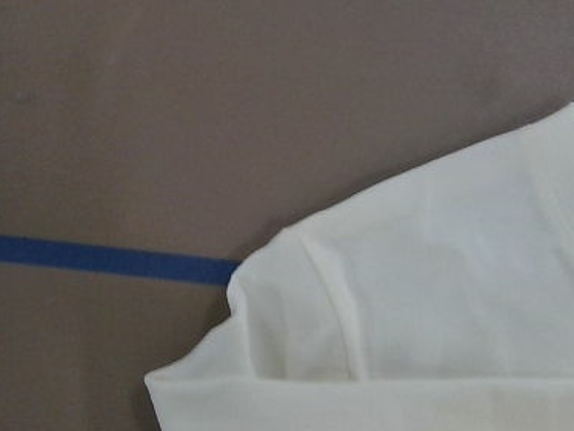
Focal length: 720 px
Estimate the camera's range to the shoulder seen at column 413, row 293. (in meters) That's 0.283 meters.
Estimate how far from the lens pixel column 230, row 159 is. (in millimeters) Depth: 288 millimeters.
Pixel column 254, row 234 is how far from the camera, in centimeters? Approximately 28.4 centimeters.
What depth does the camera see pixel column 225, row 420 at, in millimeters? Roughly 259 millimeters.
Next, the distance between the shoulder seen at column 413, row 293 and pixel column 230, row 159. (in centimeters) Around 8.9 centimeters, point to point.
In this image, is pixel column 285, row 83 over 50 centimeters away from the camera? No.
